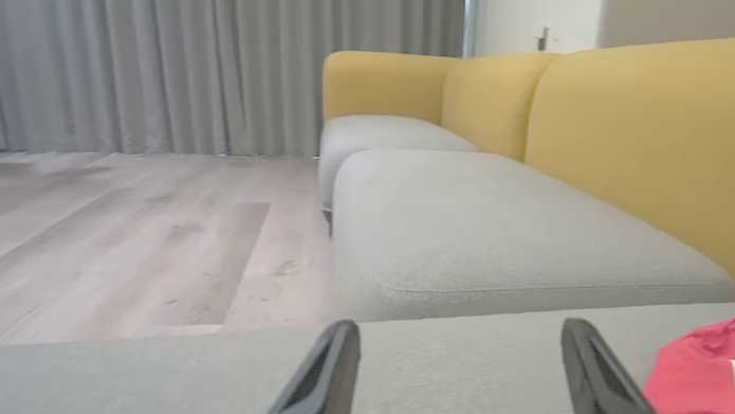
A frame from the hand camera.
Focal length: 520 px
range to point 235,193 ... 2.5 m
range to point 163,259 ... 1.7 m
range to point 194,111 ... 3.6 m
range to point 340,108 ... 2.8 m
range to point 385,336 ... 0.4 m
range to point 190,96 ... 3.5 m
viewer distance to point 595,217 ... 0.8 m
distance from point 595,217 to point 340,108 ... 2.1 m
